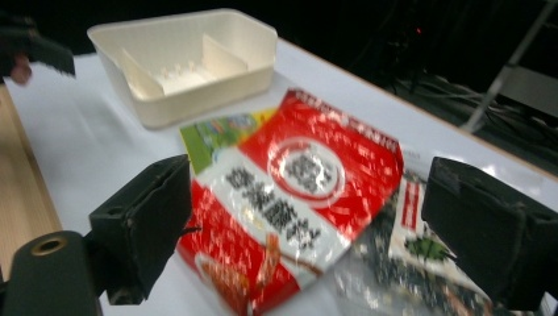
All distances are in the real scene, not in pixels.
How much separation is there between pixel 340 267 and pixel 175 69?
1.345 ft

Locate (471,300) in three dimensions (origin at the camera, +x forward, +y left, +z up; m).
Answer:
(0.210, -0.143, -0.106)

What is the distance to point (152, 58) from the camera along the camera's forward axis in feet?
1.457

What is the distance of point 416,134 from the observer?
42.6 cm

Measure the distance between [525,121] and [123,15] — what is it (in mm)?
2182

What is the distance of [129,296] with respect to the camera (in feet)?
0.232

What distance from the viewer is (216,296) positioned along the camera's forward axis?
22.9 centimetres

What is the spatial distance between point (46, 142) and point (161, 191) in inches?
14.26

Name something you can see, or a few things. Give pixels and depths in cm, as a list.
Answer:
- red packet (296, 191): 28.1 cm
- tray (191, 59): 49.0 cm
- seaweed bag (409, 263): 23.1 cm

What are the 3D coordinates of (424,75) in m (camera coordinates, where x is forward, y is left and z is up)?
(2.079, -1.065, 0.598)

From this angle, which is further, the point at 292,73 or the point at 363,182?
the point at 292,73

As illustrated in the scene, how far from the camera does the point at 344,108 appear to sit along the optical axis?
46.1cm

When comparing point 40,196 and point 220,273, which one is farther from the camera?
point 40,196

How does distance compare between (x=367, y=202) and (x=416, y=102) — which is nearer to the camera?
(x=367, y=202)

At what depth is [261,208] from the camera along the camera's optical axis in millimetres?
269

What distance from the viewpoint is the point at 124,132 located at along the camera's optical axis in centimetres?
36.8

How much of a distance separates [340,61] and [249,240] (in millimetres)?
1614

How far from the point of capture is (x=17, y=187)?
0.307m
